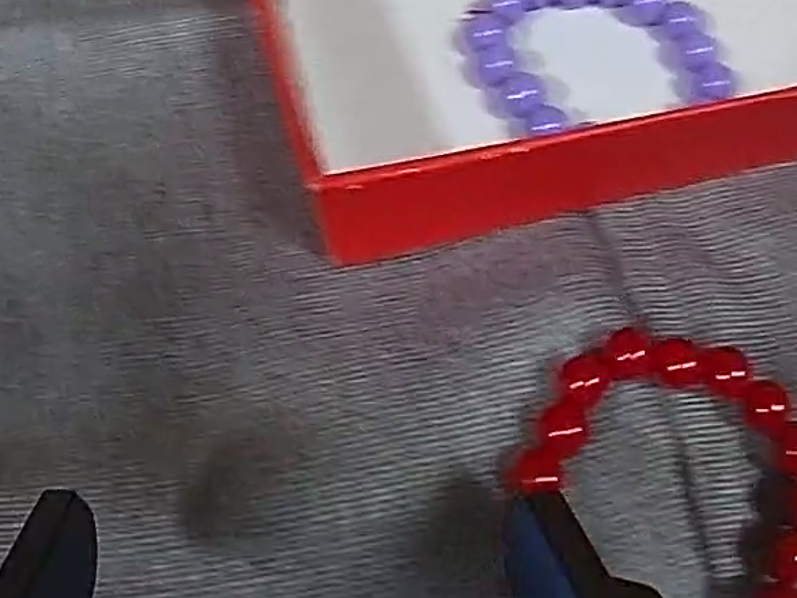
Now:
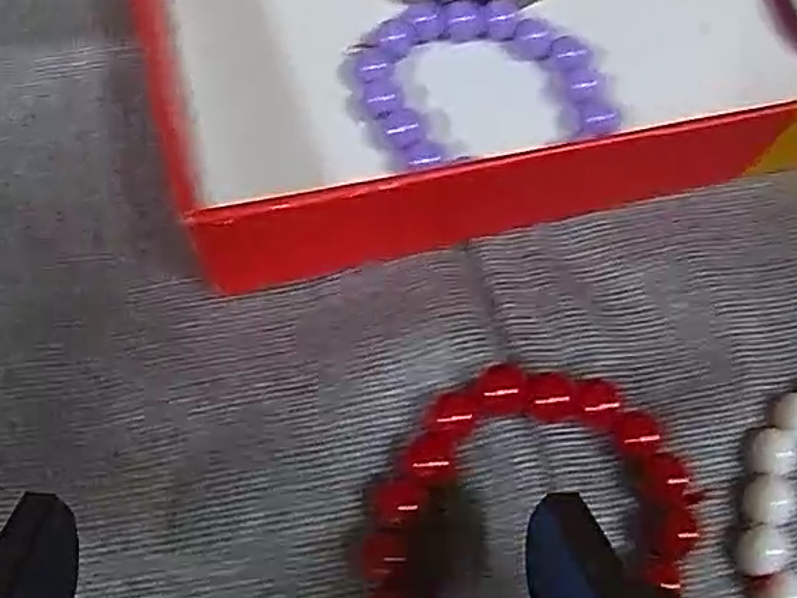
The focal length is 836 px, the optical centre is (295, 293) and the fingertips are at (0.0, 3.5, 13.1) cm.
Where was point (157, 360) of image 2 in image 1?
[277, 332]
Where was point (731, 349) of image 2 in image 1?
out of view
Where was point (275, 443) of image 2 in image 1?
[403, 414]
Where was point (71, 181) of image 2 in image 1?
[176, 153]
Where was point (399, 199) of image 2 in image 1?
[523, 164]
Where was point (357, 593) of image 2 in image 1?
[489, 568]
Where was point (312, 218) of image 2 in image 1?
[437, 183]
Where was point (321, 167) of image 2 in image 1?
[439, 134]
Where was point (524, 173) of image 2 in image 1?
[645, 138]
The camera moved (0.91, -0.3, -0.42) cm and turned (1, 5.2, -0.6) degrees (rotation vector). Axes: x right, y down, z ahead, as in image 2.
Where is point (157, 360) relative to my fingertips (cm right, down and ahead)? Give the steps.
In image 1: (277, 332)
Lens distortion: small
With the camera's turn undone = (277, 332) rotated by (-1, -5.2, 0.6) degrees = (200, 346)
Shift in x = 200 − 157 = 43 px
Pixels from centre = 200 − 295 = -95 px
Depth = (focal length × move right − pixels from centre × move ahead) ÷ shift = (836 × 0.91 − (-95) × (-0.42)) ÷ 43 = (760.76 − 39.9) ÷ 43 = 720.86 ÷ 43 = 16.8 cm
Right of the camera = (x − centre x) × depth ÷ focal length = (157 − 295) × 16.8 ÷ 836 = -2.8 cm
Down from the camera = (y − centre y) × depth ÷ focal length = (360 − 293) × 16.8 ÷ 836 = 1.3 cm
Offset = (right, down, depth) − fingertips = (-2.8, 1.3, 16.8) − (0.0, 3.5, 13.1) = (-2.8, -2.2, 3.7) cm
Between the fingers? no
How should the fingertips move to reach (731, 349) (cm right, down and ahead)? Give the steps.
In image 1: out of view, so can't triangulate
Estimated depth ≈ 15.2 cm
Right of the camera ≈ 8.8 cm
Down from the camera ≈ 1.1 cm
Offset = (right, down, depth) − fingertips = (8.8, 1.1, 15.2) − (0.0, 3.5, 13.1) = (8.8, -2.4, 2.1) cm
Between the fingers? no
